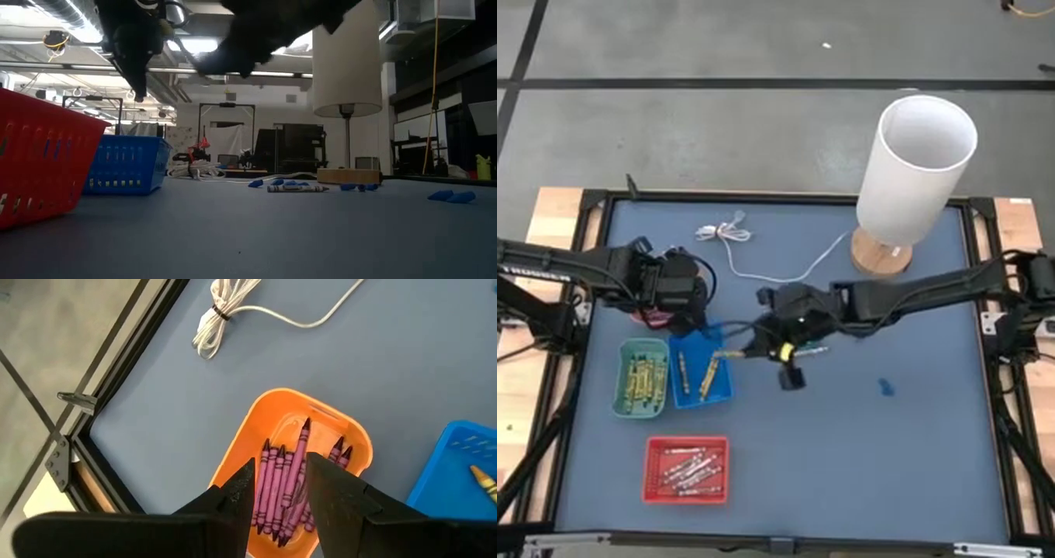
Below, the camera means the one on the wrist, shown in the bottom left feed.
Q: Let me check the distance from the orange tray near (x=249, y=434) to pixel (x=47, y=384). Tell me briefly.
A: Around 79.4 inches.
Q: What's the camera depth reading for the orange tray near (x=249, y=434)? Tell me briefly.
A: Somewhere near 9.1 inches.
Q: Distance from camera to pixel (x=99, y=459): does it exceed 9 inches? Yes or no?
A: yes
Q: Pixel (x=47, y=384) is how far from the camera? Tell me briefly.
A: Around 66.3 inches.
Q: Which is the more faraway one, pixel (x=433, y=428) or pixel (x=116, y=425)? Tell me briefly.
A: Pixel (x=116, y=425) is the more distant one.
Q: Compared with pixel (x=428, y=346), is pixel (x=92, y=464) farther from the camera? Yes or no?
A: yes
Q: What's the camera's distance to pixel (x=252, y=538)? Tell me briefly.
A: It's about 9.9 inches away.
